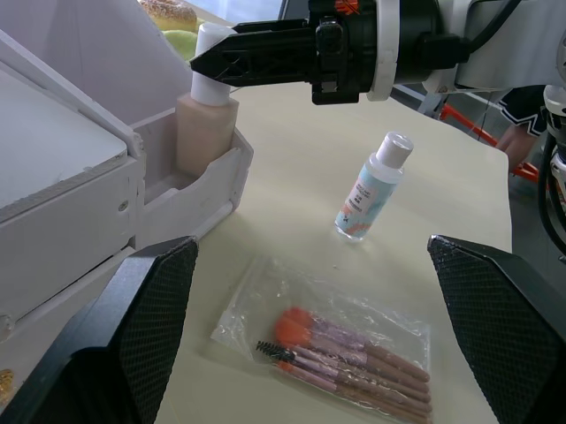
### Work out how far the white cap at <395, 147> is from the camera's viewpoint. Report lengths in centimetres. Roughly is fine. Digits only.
26

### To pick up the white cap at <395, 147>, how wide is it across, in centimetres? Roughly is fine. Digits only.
2

